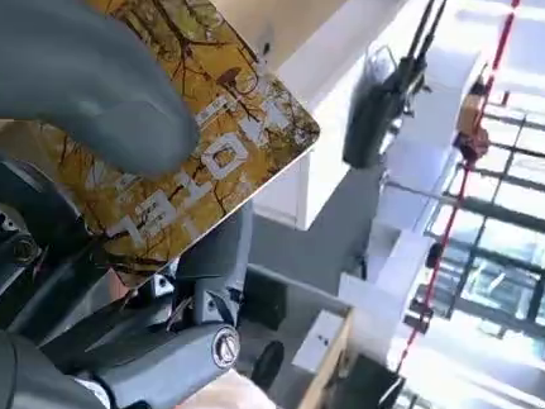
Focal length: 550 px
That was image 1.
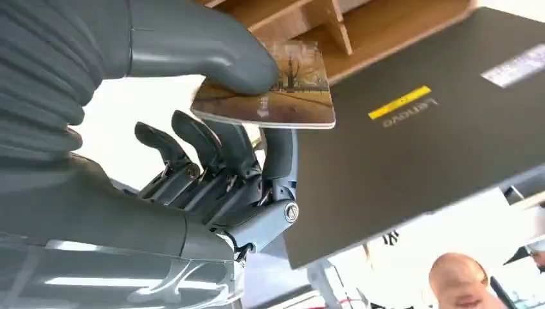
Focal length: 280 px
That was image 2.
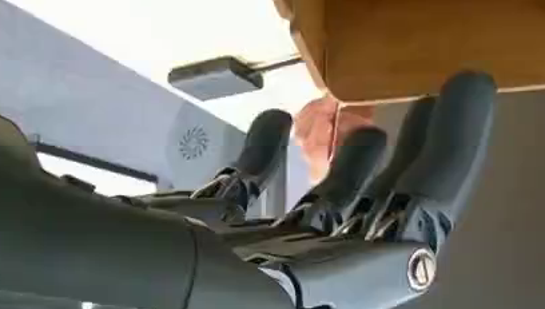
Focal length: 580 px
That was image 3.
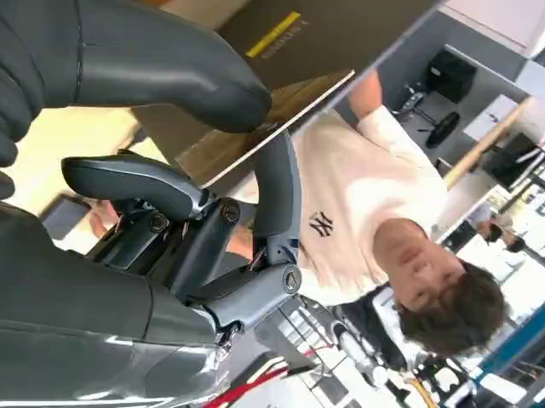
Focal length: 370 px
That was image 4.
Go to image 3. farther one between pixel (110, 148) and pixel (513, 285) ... pixel (110, 148)
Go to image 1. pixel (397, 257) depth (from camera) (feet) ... 19.3
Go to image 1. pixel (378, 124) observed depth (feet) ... 2.8
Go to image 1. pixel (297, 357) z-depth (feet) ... 9.4
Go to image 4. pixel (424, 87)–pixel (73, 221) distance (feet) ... 10.1
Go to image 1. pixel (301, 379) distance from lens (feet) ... 9.5
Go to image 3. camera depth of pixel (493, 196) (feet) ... 0.9
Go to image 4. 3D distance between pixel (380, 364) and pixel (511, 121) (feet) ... 6.5
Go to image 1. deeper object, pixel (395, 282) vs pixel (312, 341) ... pixel (395, 282)
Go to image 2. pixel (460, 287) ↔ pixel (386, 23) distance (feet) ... 2.1
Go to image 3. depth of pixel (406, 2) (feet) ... 0.7
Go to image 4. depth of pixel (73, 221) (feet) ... 1.7
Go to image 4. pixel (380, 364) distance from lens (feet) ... 6.0
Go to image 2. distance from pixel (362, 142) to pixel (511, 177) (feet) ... 0.4
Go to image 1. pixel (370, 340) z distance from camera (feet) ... 10.3
